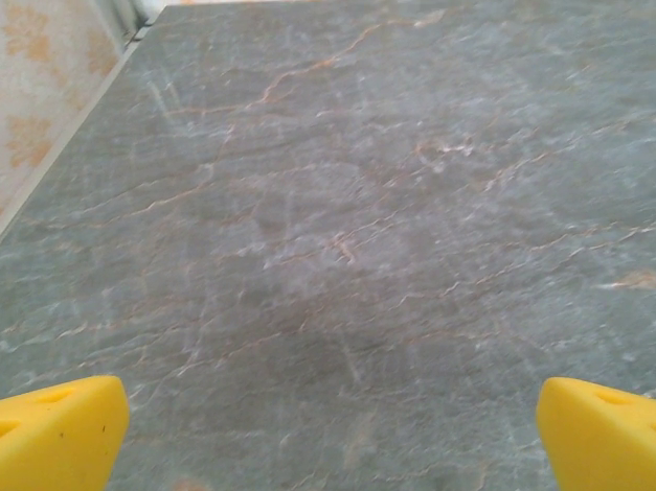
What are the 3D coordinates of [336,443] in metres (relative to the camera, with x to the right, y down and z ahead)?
(0.004, 0.087, 0.179)

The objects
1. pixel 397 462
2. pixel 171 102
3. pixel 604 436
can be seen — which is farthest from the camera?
pixel 171 102

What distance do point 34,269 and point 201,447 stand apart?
16.2cm

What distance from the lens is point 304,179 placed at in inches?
10.71

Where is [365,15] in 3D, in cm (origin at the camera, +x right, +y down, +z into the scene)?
(3.6, -21.8, 38.7)

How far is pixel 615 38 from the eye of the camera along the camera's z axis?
32.7cm

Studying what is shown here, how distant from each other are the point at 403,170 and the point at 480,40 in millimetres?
167

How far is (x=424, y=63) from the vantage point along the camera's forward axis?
33.2cm

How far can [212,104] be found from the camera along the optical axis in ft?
1.081

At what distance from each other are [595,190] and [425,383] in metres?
0.159

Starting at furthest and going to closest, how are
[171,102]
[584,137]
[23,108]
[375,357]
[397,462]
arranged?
[23,108] > [171,102] > [584,137] > [375,357] > [397,462]

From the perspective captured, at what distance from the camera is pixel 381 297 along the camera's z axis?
21.7 cm

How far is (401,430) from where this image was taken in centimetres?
17.9

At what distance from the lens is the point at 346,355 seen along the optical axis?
20.1cm

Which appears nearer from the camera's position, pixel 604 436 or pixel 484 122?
pixel 604 436

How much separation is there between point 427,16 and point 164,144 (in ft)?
0.856

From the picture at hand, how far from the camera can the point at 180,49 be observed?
0.385 m

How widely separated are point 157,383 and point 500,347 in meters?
0.168

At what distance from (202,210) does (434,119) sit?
0.173 m

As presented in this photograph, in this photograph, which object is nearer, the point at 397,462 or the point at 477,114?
the point at 397,462

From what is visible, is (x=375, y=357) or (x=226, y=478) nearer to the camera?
(x=226, y=478)

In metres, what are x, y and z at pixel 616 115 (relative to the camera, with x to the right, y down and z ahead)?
(0.196, -0.088, 0.277)

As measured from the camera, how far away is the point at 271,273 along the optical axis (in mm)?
233
